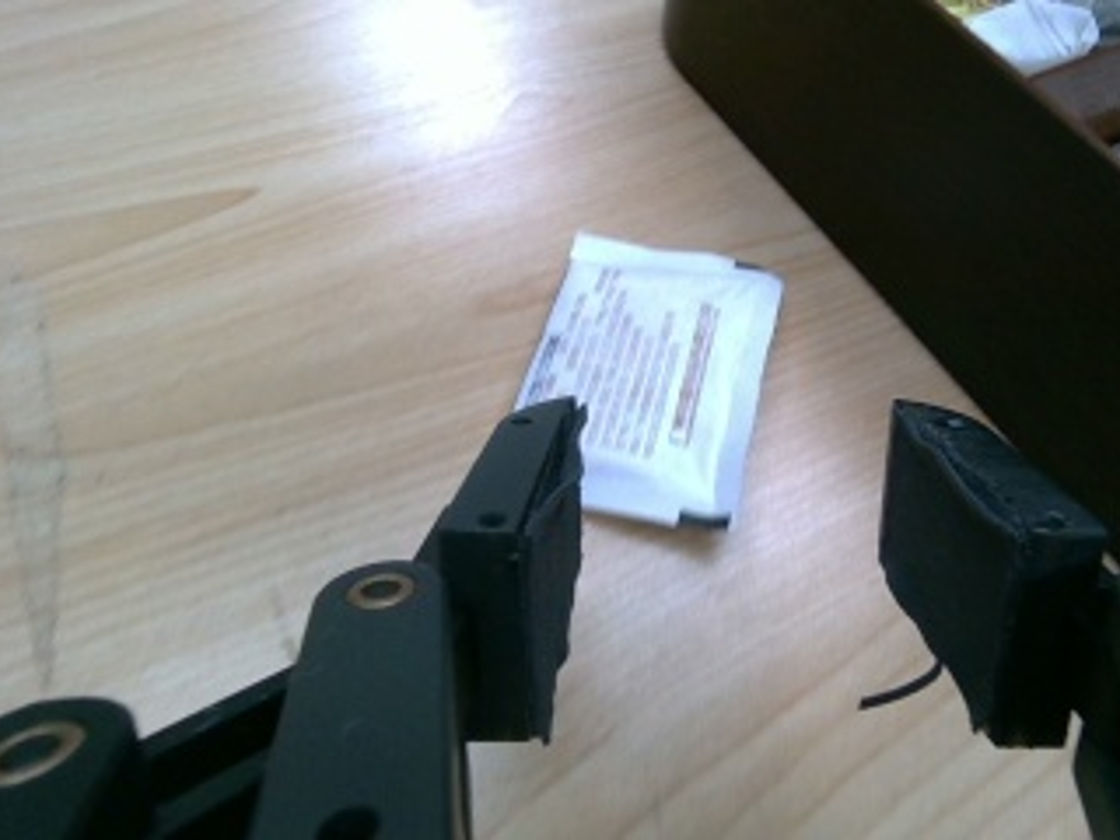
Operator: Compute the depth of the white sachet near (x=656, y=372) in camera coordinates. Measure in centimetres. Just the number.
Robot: 16.0
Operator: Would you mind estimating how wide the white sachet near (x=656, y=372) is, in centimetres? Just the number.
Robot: 4.8
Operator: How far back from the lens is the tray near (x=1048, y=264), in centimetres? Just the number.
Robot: 14.1
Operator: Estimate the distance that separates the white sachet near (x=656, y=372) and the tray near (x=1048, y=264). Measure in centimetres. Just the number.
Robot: 7.8
